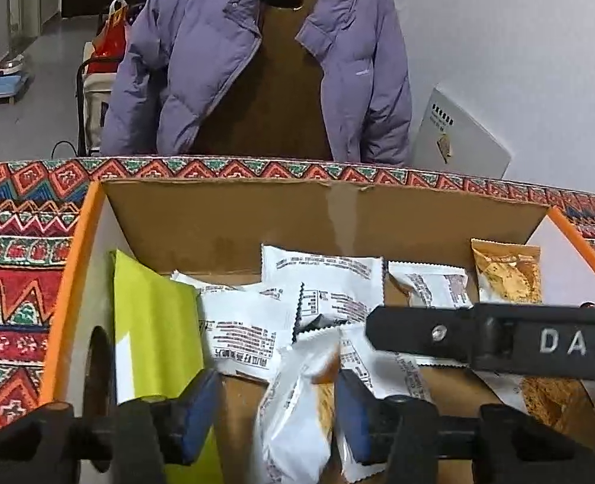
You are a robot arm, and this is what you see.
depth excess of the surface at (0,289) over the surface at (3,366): 3.7 cm
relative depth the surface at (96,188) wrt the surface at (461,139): -97.4 cm
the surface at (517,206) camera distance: 30.7 cm
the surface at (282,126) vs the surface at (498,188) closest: the surface at (498,188)
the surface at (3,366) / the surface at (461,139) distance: 122.9 cm
